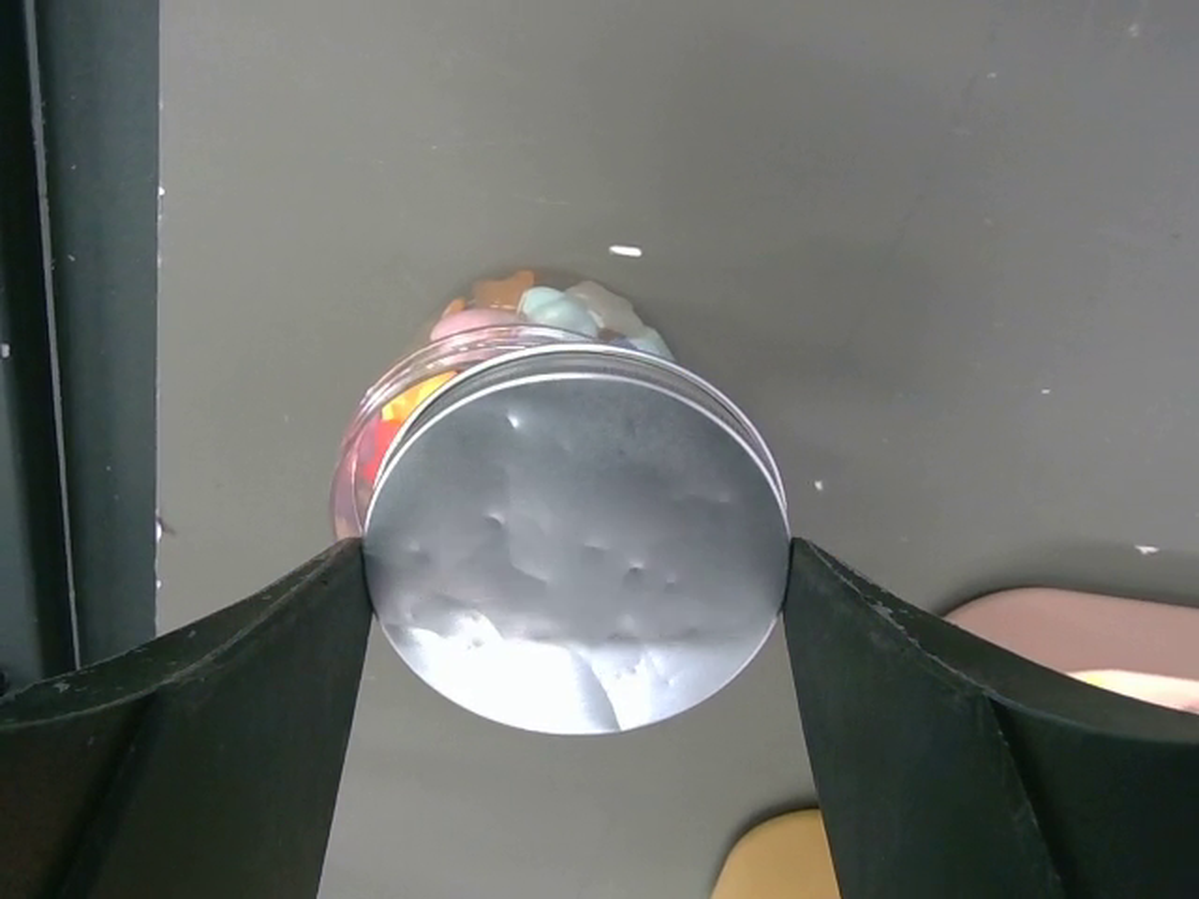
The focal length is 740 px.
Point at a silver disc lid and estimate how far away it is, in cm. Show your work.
Location: (576, 538)
Edges: (366, 539), (787, 539)
Apparent size = 787 - 366 = 421 px
True size ≈ 8.0 cm
Distance from the camera = focal length × true size / apparent size = 740 × 8.0 / 421 = 14.1 cm
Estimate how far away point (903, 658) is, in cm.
9.3
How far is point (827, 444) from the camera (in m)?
0.212
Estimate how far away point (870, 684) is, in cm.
10.4
